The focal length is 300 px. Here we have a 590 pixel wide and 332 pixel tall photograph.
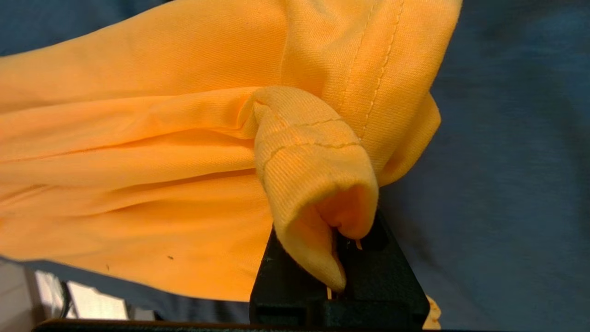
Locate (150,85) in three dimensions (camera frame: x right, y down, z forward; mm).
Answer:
(-76, -42, 154)

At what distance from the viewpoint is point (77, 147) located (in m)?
0.169

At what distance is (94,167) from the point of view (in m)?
0.166

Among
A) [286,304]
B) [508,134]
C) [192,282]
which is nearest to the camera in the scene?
[286,304]

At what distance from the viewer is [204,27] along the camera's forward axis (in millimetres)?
134

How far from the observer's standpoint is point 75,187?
18.4 cm

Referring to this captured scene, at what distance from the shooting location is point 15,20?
0.744 ft

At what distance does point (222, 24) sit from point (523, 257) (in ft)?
0.589

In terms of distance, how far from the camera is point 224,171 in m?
0.146

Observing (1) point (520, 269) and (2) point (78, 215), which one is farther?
(2) point (78, 215)

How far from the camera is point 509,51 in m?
0.130

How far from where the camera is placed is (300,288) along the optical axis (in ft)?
0.242

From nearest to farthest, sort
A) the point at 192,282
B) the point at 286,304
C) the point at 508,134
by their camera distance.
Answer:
1. the point at 286,304
2. the point at 508,134
3. the point at 192,282

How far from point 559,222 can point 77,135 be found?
0.253 meters

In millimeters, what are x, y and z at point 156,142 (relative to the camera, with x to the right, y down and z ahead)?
(-72, -13, 154)

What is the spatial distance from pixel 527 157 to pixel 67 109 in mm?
239

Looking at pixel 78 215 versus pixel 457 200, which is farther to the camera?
pixel 78 215

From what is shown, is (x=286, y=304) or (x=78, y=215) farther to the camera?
(x=78, y=215)

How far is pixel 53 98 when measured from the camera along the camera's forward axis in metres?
0.176

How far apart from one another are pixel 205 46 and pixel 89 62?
7.6cm

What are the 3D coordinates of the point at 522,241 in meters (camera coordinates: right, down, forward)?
(0.110, 0.037, 0.142)

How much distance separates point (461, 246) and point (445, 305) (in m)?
0.036

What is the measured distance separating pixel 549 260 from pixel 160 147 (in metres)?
0.198
